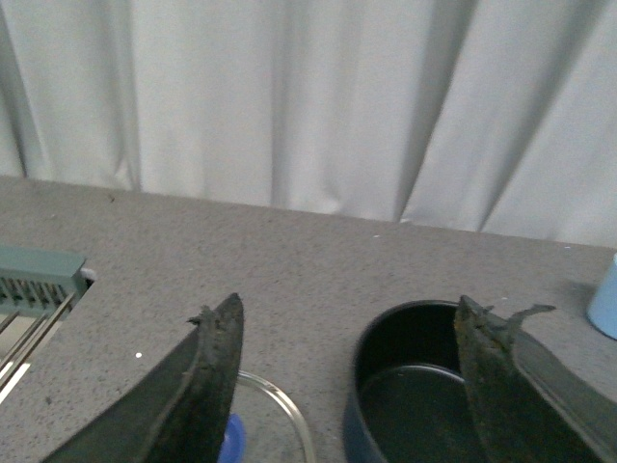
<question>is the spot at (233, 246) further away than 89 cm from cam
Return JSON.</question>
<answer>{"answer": false}</answer>
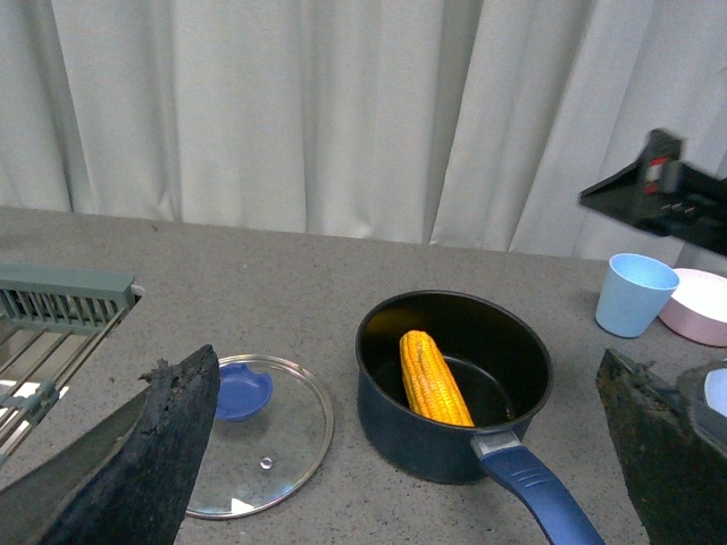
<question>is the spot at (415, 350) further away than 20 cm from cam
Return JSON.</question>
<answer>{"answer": true}</answer>
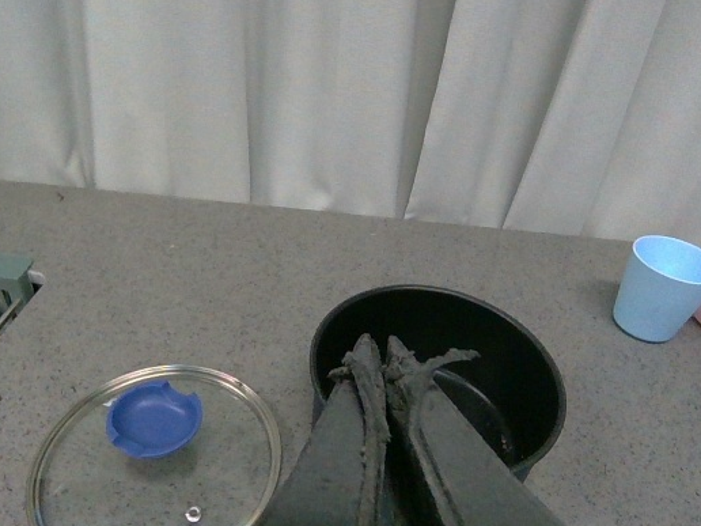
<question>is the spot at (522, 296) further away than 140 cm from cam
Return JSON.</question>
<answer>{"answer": false}</answer>
